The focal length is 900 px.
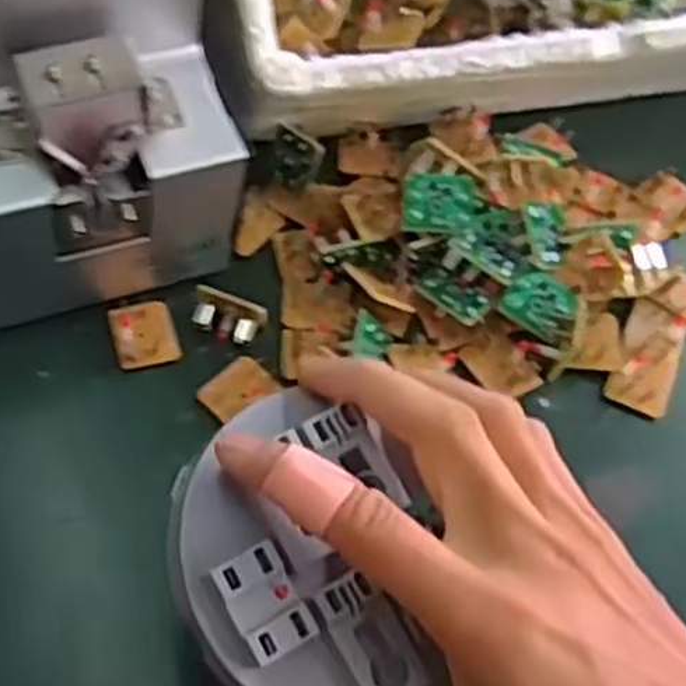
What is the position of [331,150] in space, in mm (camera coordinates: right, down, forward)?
(-8, -91, 447)

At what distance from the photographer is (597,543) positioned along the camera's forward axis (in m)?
0.261

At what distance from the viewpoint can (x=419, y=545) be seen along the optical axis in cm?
23.4

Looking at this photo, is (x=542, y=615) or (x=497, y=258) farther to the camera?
(x=497, y=258)

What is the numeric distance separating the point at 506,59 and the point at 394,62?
0.048 meters

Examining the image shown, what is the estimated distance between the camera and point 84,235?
342mm

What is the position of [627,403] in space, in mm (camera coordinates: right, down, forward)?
(118, 28, 408)

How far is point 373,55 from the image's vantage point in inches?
15.73

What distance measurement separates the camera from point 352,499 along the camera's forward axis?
0.237 metres

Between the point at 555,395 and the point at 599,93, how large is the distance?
0.178 metres

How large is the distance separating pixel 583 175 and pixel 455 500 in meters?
0.242

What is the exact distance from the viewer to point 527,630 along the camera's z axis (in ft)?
0.749

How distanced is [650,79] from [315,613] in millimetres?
351

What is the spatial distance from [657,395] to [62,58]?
27.7 centimetres

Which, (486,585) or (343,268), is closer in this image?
(486,585)

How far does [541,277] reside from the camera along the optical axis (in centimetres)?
40.5

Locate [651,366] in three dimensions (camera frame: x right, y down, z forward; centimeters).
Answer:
(12.8, 1.2, 41.1)

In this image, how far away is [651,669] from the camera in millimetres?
240

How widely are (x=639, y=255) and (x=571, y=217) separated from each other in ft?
0.113

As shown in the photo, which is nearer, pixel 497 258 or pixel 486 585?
pixel 486 585

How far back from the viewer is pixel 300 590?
0.253 metres
